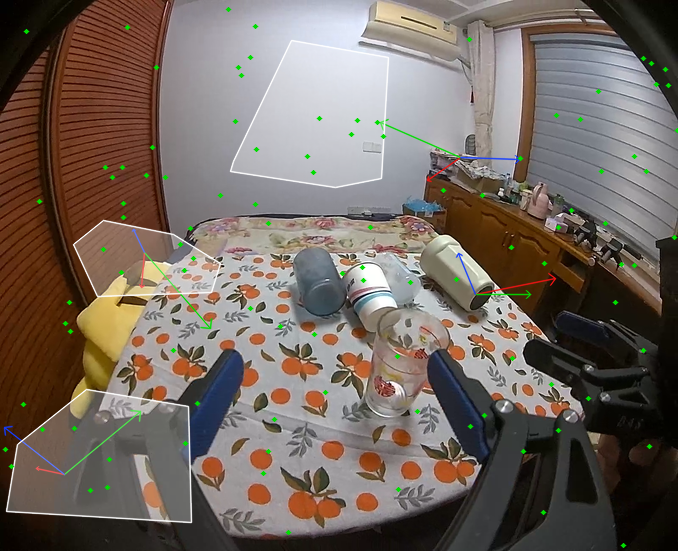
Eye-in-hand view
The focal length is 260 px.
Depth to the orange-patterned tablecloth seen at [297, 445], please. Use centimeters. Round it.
21 centimeters
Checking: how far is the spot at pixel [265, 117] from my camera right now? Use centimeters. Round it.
176 centimeters
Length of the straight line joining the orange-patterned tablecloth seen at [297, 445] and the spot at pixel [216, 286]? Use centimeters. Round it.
30 centimeters
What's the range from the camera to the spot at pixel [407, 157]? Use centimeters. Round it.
220 centimeters
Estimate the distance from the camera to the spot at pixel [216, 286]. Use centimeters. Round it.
41 centimeters
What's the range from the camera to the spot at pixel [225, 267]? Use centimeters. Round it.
47 centimeters
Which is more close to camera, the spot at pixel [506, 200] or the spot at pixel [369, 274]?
The spot at pixel [369, 274]
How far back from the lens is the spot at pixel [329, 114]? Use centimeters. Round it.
186 centimeters
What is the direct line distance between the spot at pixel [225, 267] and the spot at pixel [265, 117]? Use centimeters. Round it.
187 centimeters
